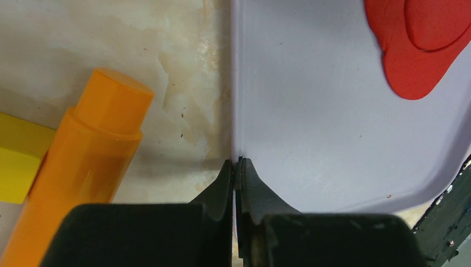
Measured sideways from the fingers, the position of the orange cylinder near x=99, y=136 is 0.055 metres left.
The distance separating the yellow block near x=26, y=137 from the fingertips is 0.103 metres.
